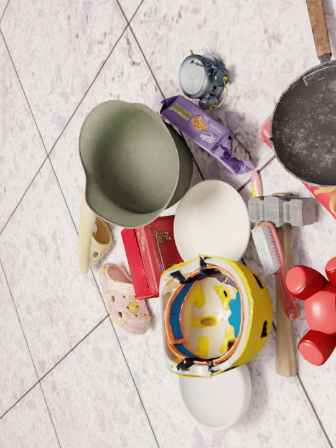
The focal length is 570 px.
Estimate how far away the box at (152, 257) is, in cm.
117.7
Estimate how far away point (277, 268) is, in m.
0.936
